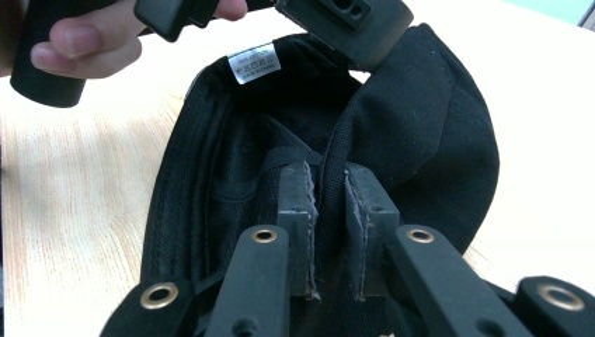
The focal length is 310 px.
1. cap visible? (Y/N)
Y
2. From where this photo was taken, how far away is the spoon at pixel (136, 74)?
not in view
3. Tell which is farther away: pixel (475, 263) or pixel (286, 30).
pixel (286, 30)
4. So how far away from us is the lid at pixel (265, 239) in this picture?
not found
